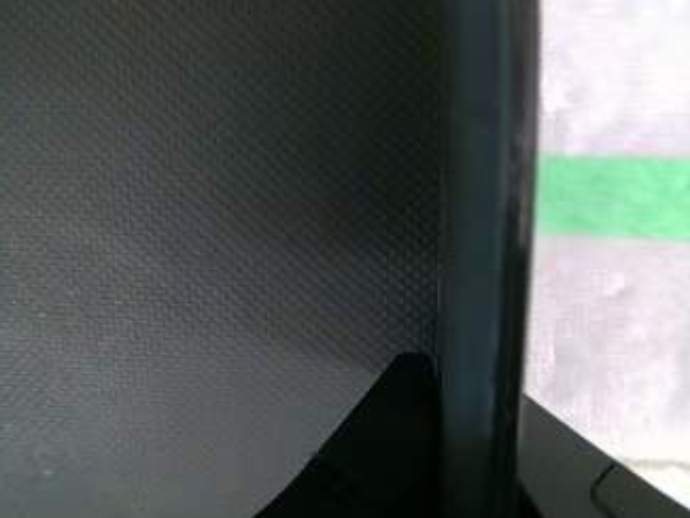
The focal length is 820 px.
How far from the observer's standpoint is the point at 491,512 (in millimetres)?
75

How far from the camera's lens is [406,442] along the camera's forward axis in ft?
0.258

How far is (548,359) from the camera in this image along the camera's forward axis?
205 millimetres

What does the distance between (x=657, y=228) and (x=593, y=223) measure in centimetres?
1.4

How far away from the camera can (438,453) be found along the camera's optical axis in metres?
0.077

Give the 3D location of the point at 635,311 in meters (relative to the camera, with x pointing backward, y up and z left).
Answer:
(-0.197, -0.012, -0.070)

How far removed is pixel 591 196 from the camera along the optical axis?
0.632ft

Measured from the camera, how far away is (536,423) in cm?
8.4

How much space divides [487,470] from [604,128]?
13.3 cm

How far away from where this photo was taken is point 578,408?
0.674ft

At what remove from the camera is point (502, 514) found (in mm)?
71

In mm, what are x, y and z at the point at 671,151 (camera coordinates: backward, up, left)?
(-185, 24, -74)

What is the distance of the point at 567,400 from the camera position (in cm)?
20.6

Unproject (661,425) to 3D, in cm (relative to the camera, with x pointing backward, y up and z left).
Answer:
(-20.2, -4.1, -7.8)

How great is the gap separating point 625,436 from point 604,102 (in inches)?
3.24
